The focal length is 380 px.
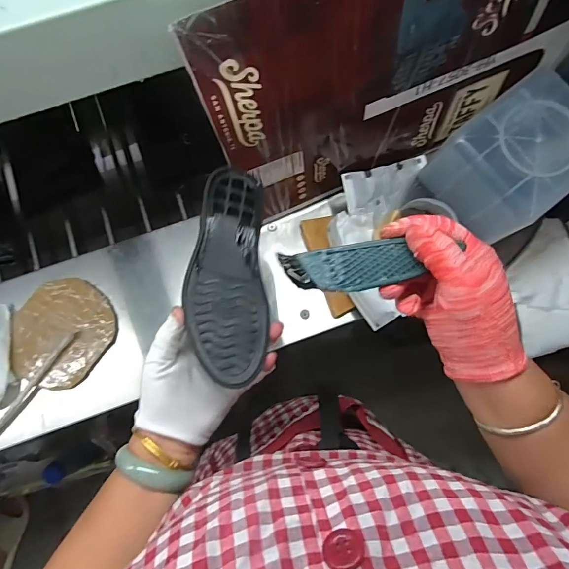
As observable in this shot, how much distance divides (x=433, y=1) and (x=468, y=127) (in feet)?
0.441

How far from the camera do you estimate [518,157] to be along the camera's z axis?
1.372ft

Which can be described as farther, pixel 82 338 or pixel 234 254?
pixel 82 338

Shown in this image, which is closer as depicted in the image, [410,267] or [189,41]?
[410,267]

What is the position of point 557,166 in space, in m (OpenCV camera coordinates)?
(0.294, -0.127, 0.412)

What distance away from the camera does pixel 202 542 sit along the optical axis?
0.741 ft

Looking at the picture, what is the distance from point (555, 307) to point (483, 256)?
0.358m

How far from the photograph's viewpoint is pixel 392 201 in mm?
573

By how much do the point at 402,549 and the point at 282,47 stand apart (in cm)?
39.0

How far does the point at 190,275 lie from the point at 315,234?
283mm

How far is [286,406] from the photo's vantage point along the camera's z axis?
1.687ft

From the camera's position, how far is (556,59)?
496 mm

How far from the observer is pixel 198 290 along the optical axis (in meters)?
0.346

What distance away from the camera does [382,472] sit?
0.873 ft

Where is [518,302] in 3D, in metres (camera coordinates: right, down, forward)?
(0.339, 0.025, 0.556)

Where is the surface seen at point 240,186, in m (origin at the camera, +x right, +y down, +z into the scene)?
(-0.044, -0.099, 0.384)

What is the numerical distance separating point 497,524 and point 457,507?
0.073ft

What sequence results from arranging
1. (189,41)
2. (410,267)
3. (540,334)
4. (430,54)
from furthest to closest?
(540,334)
(430,54)
(189,41)
(410,267)

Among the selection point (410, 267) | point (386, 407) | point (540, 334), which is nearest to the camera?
point (410, 267)

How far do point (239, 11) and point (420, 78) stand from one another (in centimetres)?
23.2

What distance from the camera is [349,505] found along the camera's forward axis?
0.791 ft

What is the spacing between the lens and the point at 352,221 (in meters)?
0.543

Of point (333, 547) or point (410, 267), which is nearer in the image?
point (333, 547)
